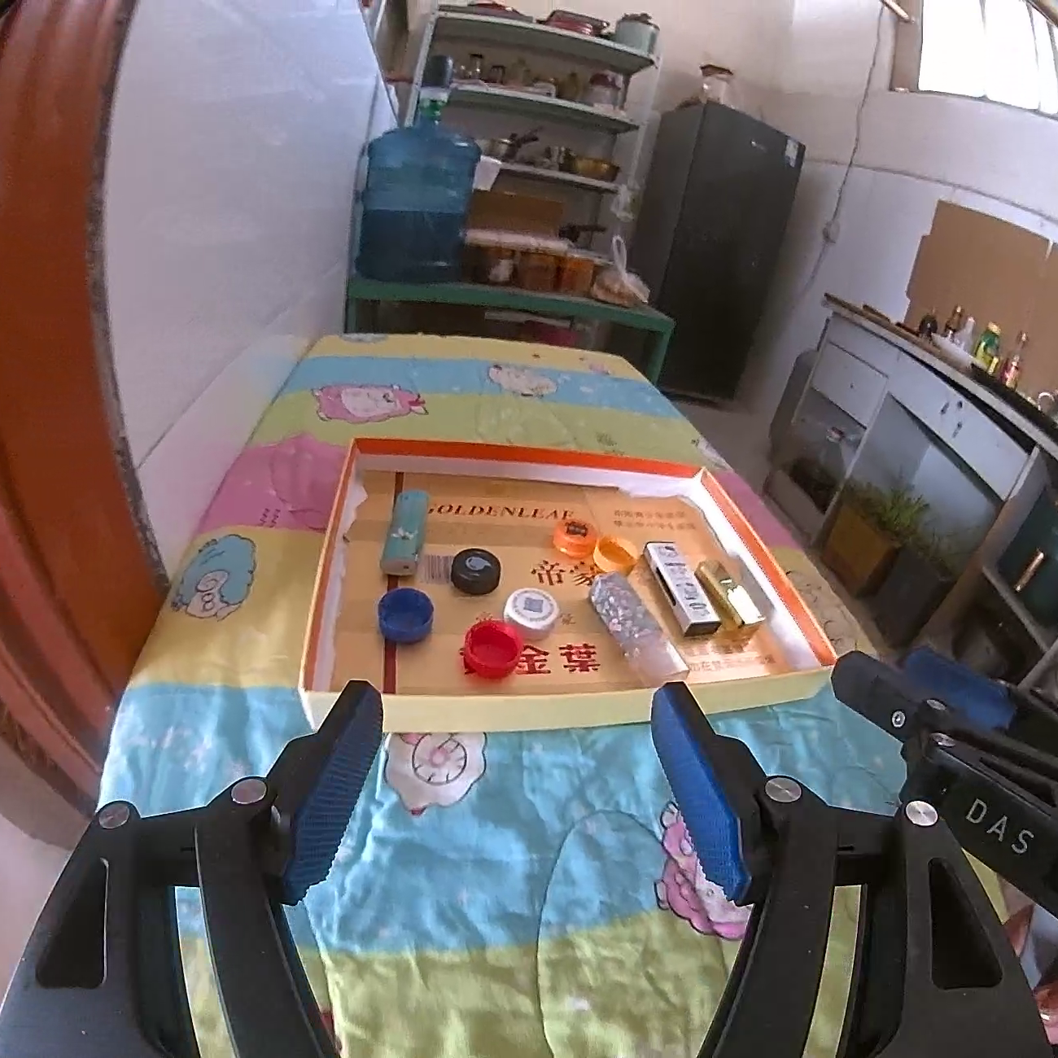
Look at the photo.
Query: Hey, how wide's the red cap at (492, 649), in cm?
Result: 3.2
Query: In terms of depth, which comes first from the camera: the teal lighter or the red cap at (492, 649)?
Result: red cap
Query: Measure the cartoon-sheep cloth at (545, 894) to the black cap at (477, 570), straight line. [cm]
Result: 18.3
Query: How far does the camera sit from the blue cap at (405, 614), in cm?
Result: 26.3
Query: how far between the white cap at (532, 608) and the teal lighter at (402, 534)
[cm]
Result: 9.5
